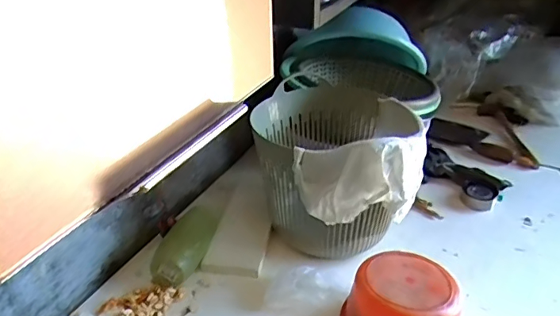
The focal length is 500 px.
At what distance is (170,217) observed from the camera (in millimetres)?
879

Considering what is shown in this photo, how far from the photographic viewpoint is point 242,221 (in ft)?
3.09

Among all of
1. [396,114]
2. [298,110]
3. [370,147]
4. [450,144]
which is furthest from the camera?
[450,144]

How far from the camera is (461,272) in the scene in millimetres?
840

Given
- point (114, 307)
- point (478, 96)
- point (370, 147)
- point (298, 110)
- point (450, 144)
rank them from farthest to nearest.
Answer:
point (478, 96) > point (450, 144) > point (298, 110) > point (114, 307) > point (370, 147)

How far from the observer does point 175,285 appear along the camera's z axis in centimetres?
79.6

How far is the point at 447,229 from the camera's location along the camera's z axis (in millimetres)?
922

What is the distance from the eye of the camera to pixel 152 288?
2.611ft

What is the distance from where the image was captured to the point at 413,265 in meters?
0.71

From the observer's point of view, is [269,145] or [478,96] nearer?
[269,145]

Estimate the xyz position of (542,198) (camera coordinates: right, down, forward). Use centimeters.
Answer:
(51.3, 7.8, 96.9)

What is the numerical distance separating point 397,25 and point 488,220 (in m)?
0.46

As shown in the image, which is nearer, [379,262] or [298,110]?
[379,262]

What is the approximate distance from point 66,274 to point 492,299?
65.2cm

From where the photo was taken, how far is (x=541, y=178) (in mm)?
1044

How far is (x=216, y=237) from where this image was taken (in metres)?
0.98

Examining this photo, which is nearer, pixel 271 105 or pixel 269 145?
pixel 269 145

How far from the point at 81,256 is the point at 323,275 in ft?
1.23

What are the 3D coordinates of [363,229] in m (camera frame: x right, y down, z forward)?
(0.133, 0.113, 0.790)

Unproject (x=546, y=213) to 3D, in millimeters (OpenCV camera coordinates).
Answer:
(503, 105, 936)

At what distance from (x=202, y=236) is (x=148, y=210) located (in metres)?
0.13

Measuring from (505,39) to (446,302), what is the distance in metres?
0.77

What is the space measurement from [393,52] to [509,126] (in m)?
0.35
